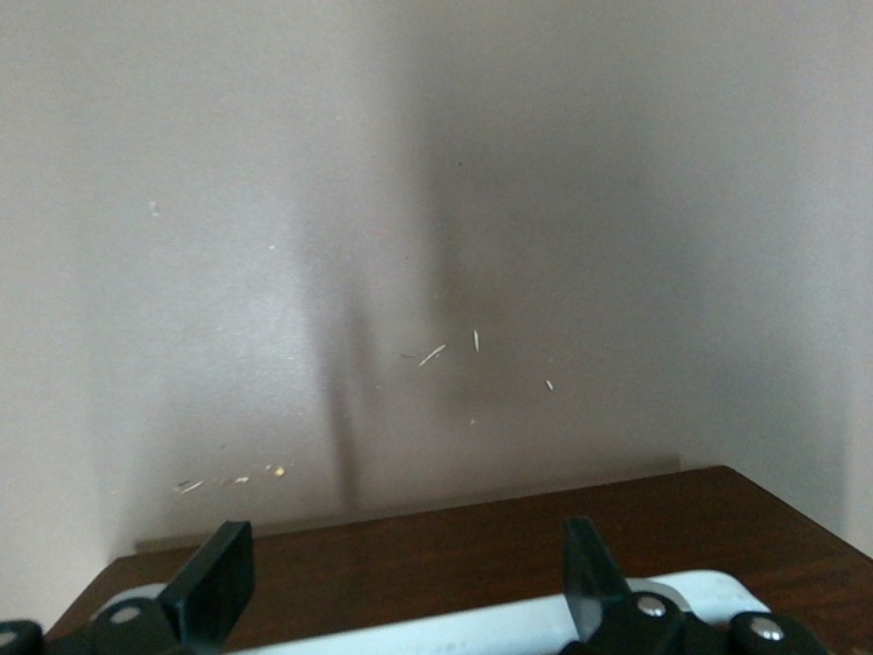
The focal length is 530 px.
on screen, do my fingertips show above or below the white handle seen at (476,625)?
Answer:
above
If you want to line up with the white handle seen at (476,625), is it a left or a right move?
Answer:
right
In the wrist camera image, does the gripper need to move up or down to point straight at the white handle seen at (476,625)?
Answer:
down
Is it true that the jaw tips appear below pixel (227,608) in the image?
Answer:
no
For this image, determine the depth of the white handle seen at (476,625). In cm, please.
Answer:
15.5 centimeters
